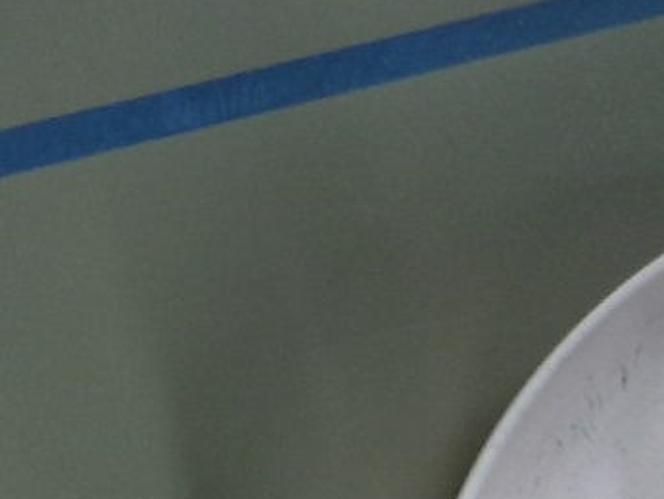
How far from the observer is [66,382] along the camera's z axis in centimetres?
18.5

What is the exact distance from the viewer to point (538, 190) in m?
0.208

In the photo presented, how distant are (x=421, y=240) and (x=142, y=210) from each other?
2.43 inches

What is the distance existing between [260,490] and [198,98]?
0.284 ft

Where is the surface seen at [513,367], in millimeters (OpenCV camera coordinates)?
(41, 27, 202)

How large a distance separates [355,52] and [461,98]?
2.6 cm

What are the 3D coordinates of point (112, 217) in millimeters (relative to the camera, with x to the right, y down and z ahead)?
(-47, -7, 191)

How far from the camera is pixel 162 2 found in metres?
0.199

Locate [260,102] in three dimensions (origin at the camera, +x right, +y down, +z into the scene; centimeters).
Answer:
(-1.6, -3.2, 20.0)

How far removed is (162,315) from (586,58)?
113 mm

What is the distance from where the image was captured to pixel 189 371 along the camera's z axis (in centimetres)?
19.0

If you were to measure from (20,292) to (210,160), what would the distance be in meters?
0.050

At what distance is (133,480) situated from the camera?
18.5 centimetres

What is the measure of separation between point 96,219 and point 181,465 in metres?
0.056

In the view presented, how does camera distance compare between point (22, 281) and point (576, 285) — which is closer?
point (22, 281)

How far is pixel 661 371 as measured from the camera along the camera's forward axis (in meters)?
0.192

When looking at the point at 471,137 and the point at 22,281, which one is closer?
the point at 22,281

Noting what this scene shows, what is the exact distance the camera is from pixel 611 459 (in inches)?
7.51

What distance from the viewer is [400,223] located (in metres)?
0.202

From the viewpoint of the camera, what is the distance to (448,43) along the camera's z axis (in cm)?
20.9
